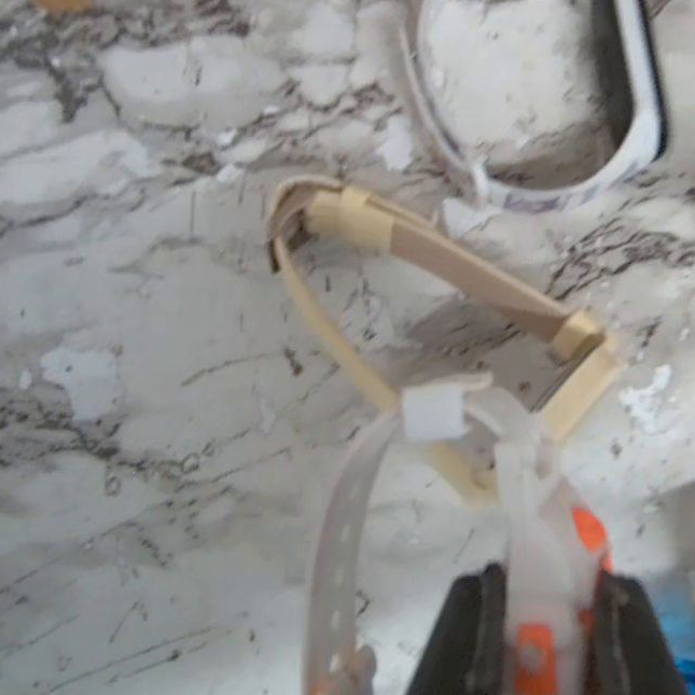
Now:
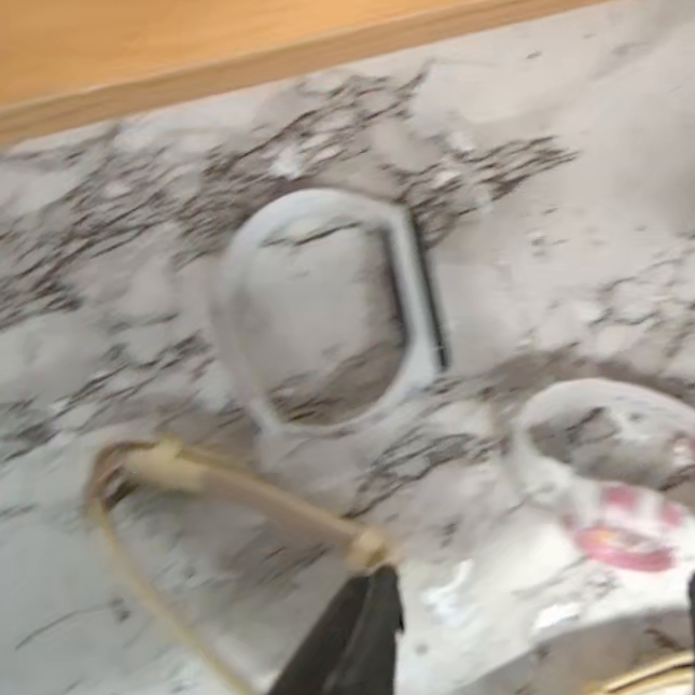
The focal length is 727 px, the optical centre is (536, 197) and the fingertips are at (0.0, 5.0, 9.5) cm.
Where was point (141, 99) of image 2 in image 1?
out of view
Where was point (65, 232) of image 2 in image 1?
out of view
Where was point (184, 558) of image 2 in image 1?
[363, 318]
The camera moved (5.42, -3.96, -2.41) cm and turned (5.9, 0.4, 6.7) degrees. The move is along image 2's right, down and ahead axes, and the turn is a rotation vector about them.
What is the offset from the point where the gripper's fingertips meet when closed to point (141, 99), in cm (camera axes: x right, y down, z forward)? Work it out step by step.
In image 1: out of view, so can't triangulate
Depth ≈ 15.5 cm
Right of the camera = (x - centre x) * depth / focal length = (141 - 536) * 15.5 / 727 = -8.4 cm
Down from the camera = (y - centre y) * depth / focal length = (99 - 197) * 15.5 / 727 = -2.1 cm
Offset = (right, down, depth) - fingertips = (-8.4, -2.1, 15.5) - (0.0, 5.0, 9.5) = (-8.4, -7.1, 6.0) cm
Between the fingers? no
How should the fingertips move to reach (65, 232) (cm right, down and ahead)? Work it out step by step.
In image 1: out of view, so can't triangulate
Depth ≈ 21.1 cm
Right of the camera = (x - centre x) * depth / focal length = (65 - 536) * 21.1 / 727 = -13.7 cm
Down from the camera = (y - centre y) * depth / focal length = (232 - 197) * 21.1 / 727 = 1.0 cm
Offset = (right, down, depth) - fingertips = (-13.7, 1.0, 21.1) - (0.0, 5.0, 9.5) = (-13.7, -4.0, 11.6) cm
Between the fingers? no
